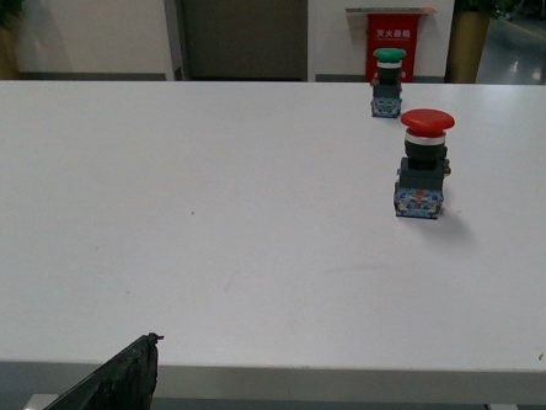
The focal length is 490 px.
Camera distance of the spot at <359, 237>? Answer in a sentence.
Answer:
The camera is 344 millimetres from the spot at <359, 237>.
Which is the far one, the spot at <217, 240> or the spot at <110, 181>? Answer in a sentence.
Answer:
The spot at <110, 181> is the farther one.
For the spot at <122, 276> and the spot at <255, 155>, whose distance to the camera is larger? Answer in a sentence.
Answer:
The spot at <255, 155> is farther.
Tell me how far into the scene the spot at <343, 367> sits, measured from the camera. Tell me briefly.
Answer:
236 millimetres, roughly.
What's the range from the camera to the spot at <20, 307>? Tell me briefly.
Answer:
Approximately 294 millimetres.
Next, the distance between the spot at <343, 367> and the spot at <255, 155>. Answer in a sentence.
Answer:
I get 297 millimetres.
